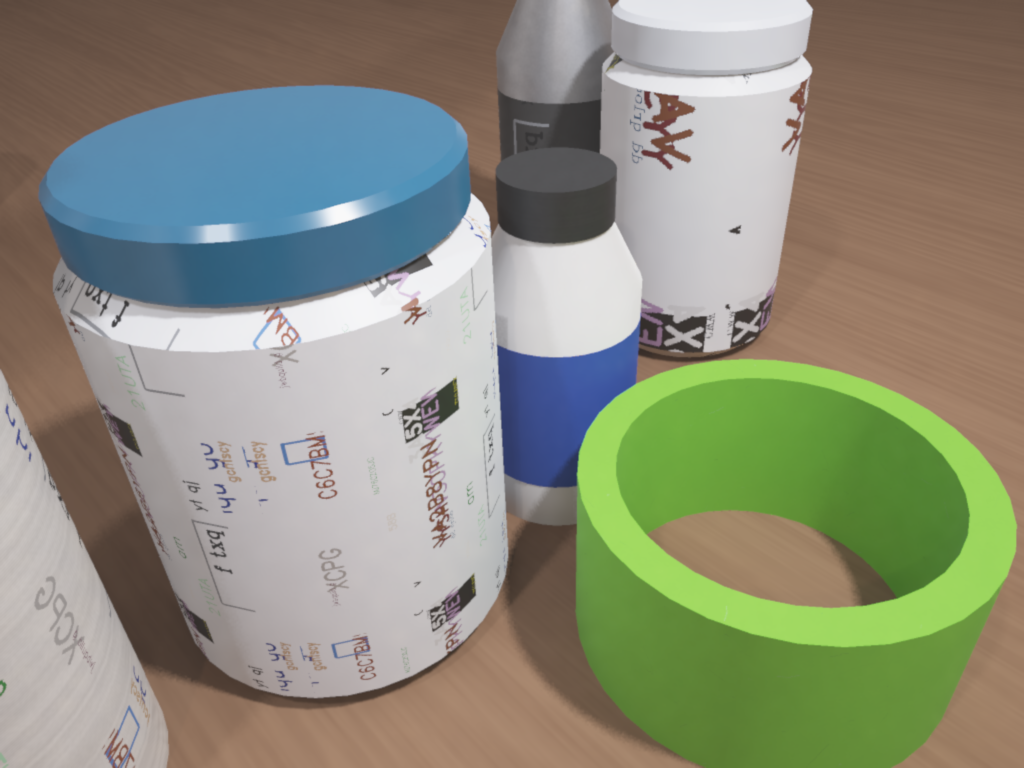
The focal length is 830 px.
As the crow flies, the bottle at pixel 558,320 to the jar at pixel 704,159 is 9.5cm.
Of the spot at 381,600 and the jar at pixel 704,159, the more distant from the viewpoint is the jar at pixel 704,159.
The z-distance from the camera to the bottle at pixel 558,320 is 20.4cm.
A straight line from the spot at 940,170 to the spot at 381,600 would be 41.2cm long.
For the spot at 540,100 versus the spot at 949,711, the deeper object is the spot at 540,100.
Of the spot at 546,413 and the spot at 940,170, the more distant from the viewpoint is the spot at 940,170.
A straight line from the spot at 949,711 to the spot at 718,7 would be 20.9cm long.
